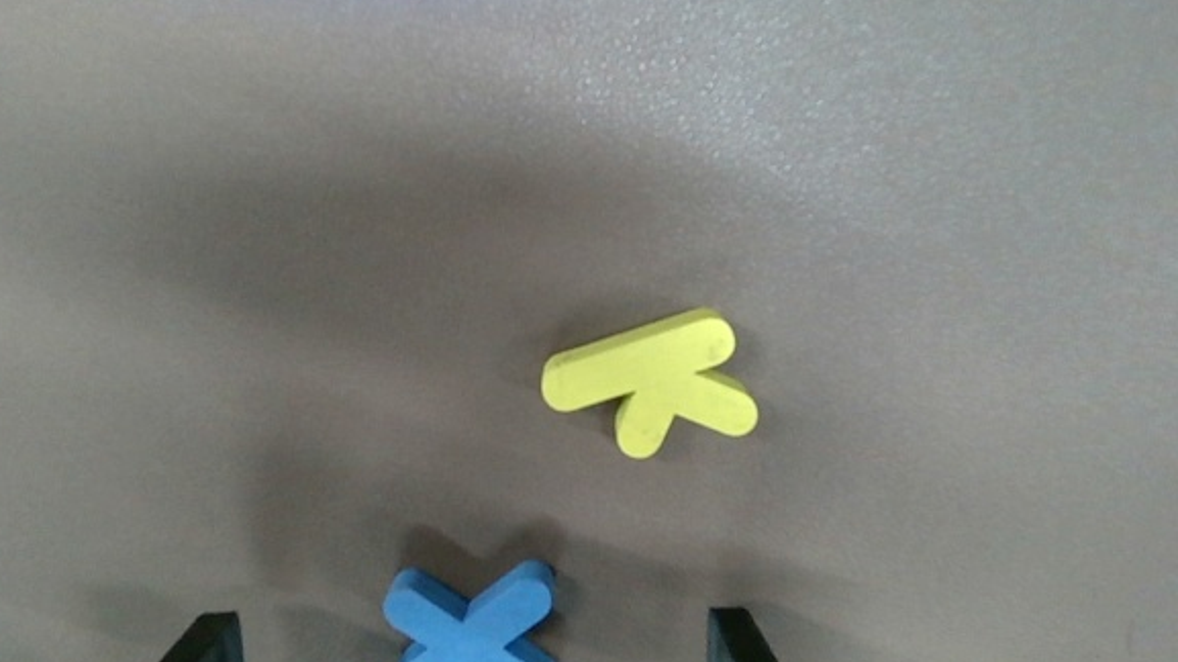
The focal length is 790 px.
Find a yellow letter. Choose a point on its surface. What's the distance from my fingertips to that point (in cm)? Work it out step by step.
Where the fingertips would meet: at (477, 622), depth ≈ 16.4 cm
Yellow letter: at (650, 381), depth ≈ 13.1 cm
Ahead = object depth - fingertip depth = 13.1 - 16.4 = -3.3 cm
Right of the fingertips ≈ 3.1 cm
Down from the fingertips ≈ -5.2 cm
Total distance = sqrt(ahead^2 + right^2 + down^2) = sqrt((-3.3)^2 + 3.1^2 + (-5.2)^2) = 6.9 cm
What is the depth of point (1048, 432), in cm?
13.7
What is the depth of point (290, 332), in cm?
14.0
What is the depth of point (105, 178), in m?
0.14
